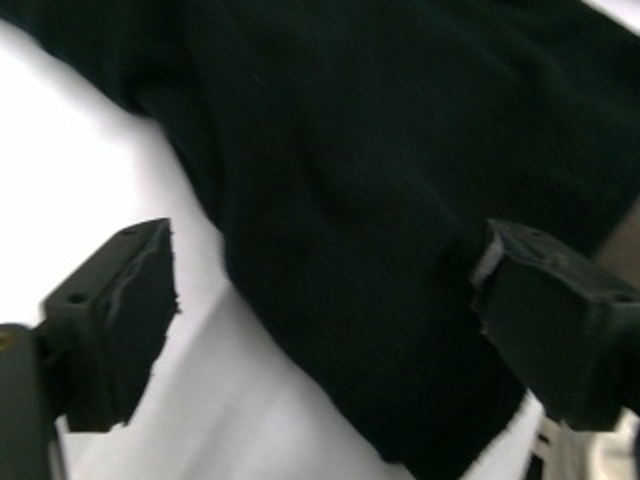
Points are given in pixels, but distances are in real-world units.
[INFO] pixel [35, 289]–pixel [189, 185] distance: 6.1 centimeters
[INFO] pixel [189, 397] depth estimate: 13.0 centimeters
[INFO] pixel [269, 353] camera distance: 13.9 centimeters
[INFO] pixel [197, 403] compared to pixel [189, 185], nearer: Pixel [197, 403]
